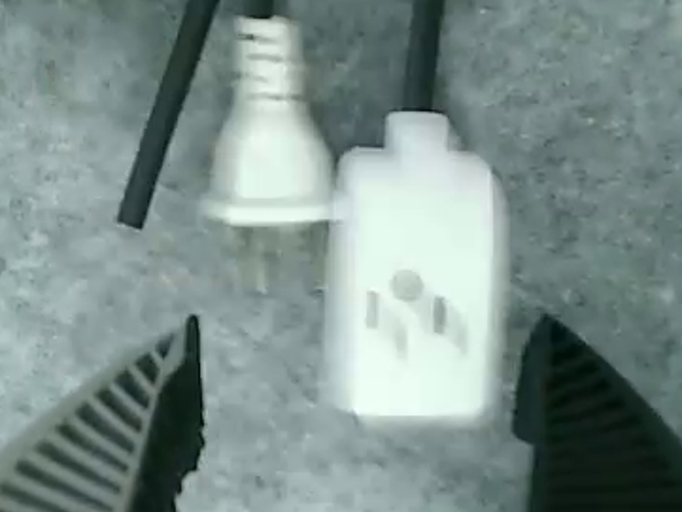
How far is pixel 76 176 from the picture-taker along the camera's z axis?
16.5 cm

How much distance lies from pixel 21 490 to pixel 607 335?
0.14 metres

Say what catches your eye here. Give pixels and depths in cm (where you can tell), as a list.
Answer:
- white outlet socket (414, 290)
- white two-prong plug (269, 150): 15.0 cm

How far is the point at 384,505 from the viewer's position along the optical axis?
0.726ft

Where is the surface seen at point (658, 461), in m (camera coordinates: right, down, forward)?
(0.035, 0.022, 0.100)

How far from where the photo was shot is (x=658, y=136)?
0.558 feet

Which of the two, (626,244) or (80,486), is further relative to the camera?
(626,244)

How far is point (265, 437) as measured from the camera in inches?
8.18

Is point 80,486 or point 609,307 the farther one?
point 609,307

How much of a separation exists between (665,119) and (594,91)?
0.02m

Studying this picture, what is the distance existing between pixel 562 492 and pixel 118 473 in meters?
0.05

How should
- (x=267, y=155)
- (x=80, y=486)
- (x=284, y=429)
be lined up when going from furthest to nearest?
(x=284, y=429) → (x=267, y=155) → (x=80, y=486)

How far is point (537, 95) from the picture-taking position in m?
0.16

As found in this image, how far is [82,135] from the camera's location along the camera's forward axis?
0.16 meters

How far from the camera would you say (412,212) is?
13.4cm

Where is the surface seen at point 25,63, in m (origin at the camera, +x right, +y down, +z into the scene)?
(-0.058, -0.035, 0.151)

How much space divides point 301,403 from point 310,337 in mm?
19

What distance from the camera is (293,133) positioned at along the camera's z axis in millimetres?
151
